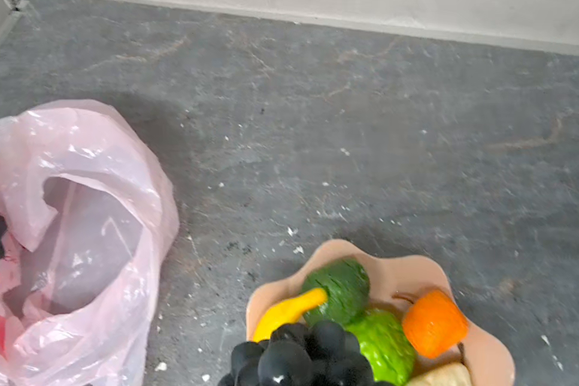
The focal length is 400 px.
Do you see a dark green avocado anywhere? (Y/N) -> Y
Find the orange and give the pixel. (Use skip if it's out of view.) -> 434,322
